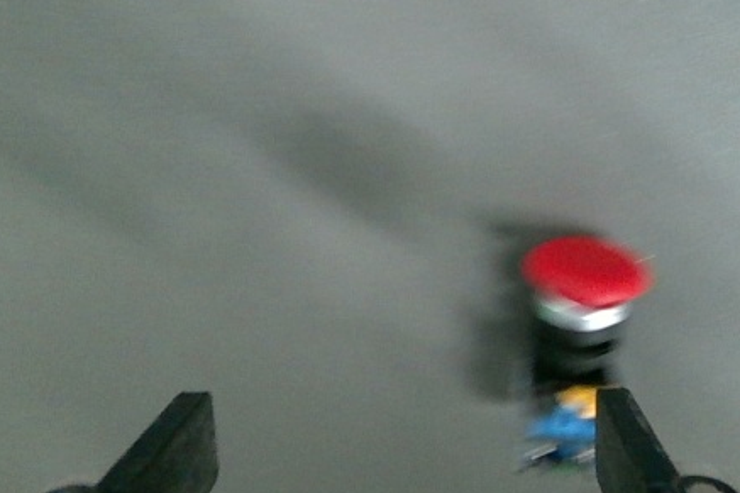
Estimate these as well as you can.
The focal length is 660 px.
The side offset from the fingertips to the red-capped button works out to 5.7 cm to the right.
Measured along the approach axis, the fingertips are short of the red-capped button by 5.2 cm.
